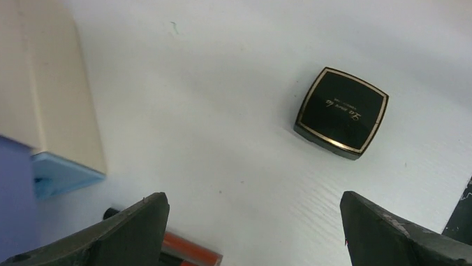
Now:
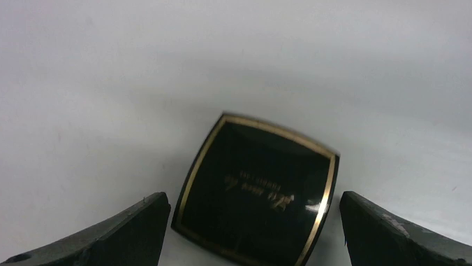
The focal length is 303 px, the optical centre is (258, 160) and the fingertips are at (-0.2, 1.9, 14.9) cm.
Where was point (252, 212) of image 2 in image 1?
[339, 117]
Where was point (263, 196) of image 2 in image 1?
[347, 111]
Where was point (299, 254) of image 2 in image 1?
[364, 143]
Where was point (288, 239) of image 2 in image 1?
[358, 134]
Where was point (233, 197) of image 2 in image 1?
[330, 110]
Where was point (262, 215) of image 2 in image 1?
[345, 121]
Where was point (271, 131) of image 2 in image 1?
[353, 79]
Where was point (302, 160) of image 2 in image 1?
[368, 96]
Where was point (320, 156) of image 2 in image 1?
[378, 94]
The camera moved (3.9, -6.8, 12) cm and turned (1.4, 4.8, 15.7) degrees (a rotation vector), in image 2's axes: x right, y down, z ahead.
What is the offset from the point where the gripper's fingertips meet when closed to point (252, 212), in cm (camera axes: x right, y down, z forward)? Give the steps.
In image 1: (339, 117)
Lens distortion: small
With the camera's turn undone = (339, 117) rotated by (-1.4, -4.8, -15.7) degrees = (299, 109)
Shift in y = 109 - 212 = -103 px
Pixels from centre = 109 - 160 = -51 px
Depth = (focal length · move down - pixels from centre · move ahead) / shift = (303 · (-6.8) - (-51) · 12) / (-103) = (-2060.4 - (-612)) / (-103) = -1448.4 / (-103) = 14.1 cm
Right of the camera = (x - centre x) · depth / focal length = (252 - 258) · 14.1 / 303 = -0.3 cm
Down from the camera = (y - centre y) · depth / focal length = (212 - 160) · 14.1 / 303 = 2.4 cm
Offset = (right, down, depth) - fingertips = (-0.3, 2.4, 14.1) - (-0.2, 1.9, 14.9) = (-0.1, 0.5, -0.8) cm
Between the fingers? yes
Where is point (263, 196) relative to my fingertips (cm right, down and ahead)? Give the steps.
In image 1: (347, 111)
Lens distortion: small
With the camera's turn undone = (347, 111) rotated by (-1.4, -4.8, -15.7) degrees = (305, 101)
Shift in y = 101 - 196 = -95 px
Pixels from centre = 101 - 160 = -59 px
Depth = (focal length · move down - pixels from centre · move ahead) / shift = (303 · (-6.8) - (-59) · 12) / (-95) = (-2060.4 - (-708)) / (-95) = -1352.4 / (-95) = 14.2 cm
Right of the camera = (x - centre x) · depth / focal length = (263 - 258) · 14.2 / 303 = 0.2 cm
Down from the camera = (y - centre y) · depth / focal length = (196 - 160) · 14.2 / 303 = 1.7 cm
Offset = (right, down, depth) - fingertips = (0.2, 1.7, 14.2) - (-0.2, 1.9, 14.9) = (0.4, -0.2, -0.7) cm
Between the fingers? yes
